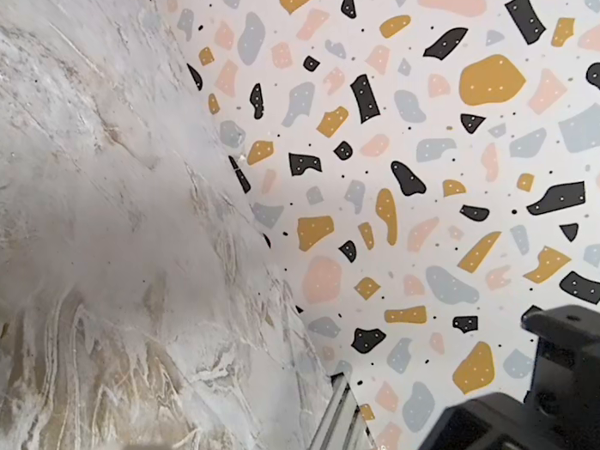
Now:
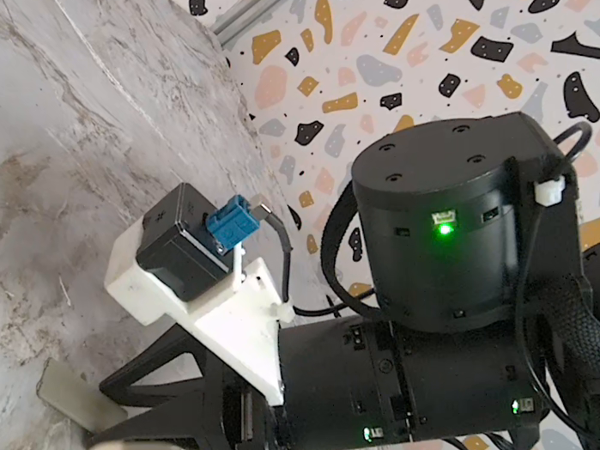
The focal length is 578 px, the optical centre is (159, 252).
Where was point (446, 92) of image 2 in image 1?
out of view
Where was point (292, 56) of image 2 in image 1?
out of view
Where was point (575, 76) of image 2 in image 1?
out of view
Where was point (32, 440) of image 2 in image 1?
out of view
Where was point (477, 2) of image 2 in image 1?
out of view
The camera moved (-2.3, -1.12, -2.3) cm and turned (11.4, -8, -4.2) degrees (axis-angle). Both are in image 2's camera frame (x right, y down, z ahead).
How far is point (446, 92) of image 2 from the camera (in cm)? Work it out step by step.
In image 1: out of view, so can't triangulate
Depth by eye ≈ 74.9 cm
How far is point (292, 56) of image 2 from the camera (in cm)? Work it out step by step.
In image 1: out of view, so can't triangulate
Depth by eye ≈ 86.0 cm
